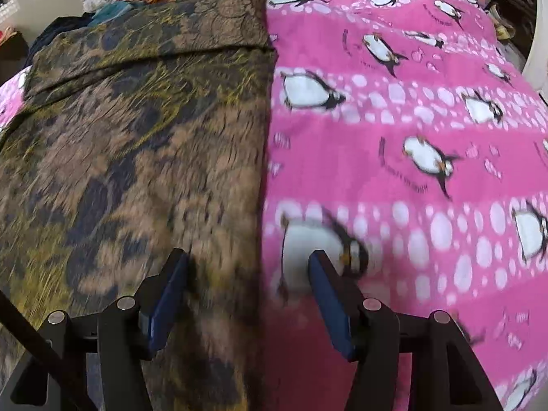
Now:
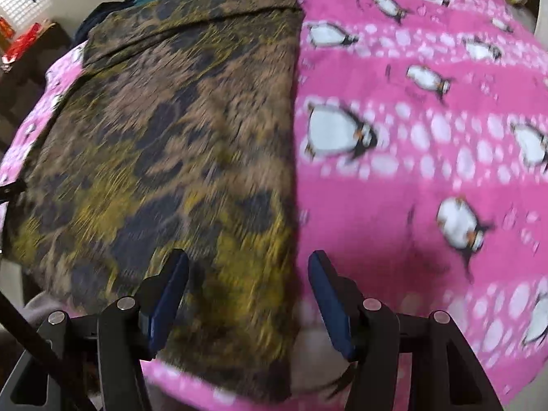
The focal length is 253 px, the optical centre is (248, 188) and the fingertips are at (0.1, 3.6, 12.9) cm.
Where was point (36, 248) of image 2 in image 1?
out of view
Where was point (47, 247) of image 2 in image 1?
out of view
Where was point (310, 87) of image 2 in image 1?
[284, 184]
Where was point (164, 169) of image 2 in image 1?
[98, 289]
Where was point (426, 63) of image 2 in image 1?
[425, 133]
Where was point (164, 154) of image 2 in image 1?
[97, 266]
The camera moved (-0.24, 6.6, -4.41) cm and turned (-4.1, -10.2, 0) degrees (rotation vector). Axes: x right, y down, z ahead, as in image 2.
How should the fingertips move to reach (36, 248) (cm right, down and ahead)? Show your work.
In image 1: out of view, so can't triangulate
Depth by eye: about 20.9 cm
Right of the camera: about -24.5 cm
Down from the camera: about 6.9 cm
Offset = (right, down, depth) - fingertips = (-24.5, 6.9, 20.9) - (0.1, 3.6, 12.9) = (-24.6, 3.3, 8.0) cm
Between the fingers? no
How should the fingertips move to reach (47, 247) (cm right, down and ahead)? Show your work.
In image 1: out of view, so can't triangulate
Depth by eye: about 20.0 cm
Right of the camera: about -21.4 cm
Down from the camera: about 6.3 cm
Offset = (right, down, depth) - fingertips = (-21.4, 6.3, 20.0) - (0.1, 3.6, 12.9) = (-21.5, 2.7, 7.1) cm
Between the fingers? no
